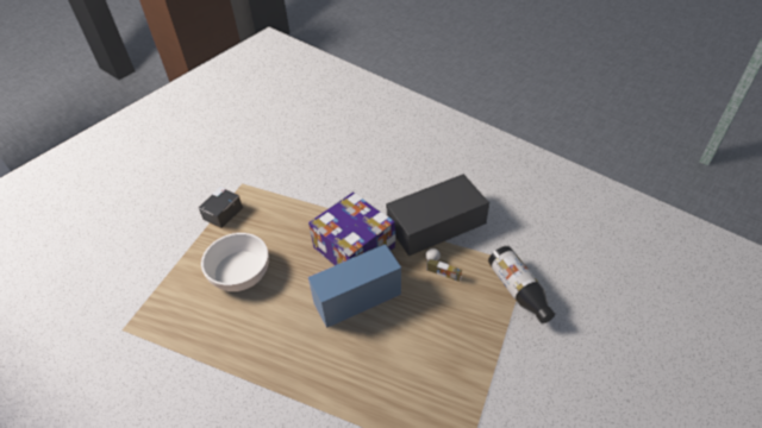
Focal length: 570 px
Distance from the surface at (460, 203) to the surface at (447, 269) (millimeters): 136
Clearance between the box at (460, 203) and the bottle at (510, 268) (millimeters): 93
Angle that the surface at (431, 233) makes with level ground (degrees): 89
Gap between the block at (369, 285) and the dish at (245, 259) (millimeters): 104
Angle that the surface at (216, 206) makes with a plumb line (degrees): 89
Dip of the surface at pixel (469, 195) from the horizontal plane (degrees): 0
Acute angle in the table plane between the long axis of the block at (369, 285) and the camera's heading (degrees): 65
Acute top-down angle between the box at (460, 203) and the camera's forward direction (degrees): 66
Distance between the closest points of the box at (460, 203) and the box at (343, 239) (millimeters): 12
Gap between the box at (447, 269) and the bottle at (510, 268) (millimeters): 52
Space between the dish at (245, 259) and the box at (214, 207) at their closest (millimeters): 63
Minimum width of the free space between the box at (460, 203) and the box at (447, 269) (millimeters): 38
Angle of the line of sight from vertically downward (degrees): 43
